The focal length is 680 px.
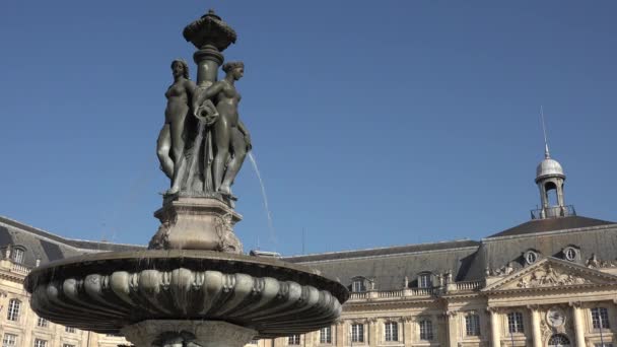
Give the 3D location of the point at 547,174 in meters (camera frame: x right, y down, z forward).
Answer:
(24.43, 0.05, 69.62)

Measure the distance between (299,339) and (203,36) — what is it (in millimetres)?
57229

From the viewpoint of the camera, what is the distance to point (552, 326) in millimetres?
56938

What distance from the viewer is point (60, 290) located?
948cm

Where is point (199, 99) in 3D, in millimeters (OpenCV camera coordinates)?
(-1958, -1321, 12227)

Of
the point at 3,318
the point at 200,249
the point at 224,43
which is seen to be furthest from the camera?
the point at 3,318

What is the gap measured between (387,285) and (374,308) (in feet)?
8.58

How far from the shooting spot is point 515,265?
5919 centimetres

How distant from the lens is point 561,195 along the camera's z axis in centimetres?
6875

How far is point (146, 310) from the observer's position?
9.89m

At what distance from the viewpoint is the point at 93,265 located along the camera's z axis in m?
9.15

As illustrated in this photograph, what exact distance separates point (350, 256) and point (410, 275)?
7.80m

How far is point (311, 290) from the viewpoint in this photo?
998cm

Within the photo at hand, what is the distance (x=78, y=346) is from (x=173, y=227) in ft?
184

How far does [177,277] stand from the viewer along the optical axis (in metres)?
8.98

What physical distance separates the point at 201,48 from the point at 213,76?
2.31 feet

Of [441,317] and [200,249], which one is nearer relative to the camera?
[200,249]

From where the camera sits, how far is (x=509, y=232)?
63.7m

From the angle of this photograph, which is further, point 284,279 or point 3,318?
point 3,318

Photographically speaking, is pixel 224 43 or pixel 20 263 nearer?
pixel 224 43

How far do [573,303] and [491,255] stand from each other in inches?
320

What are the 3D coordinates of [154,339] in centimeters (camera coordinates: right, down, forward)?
(-234, 252, 1036)

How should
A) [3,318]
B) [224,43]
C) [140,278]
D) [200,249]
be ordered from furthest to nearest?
[3,318] → [224,43] → [200,249] → [140,278]
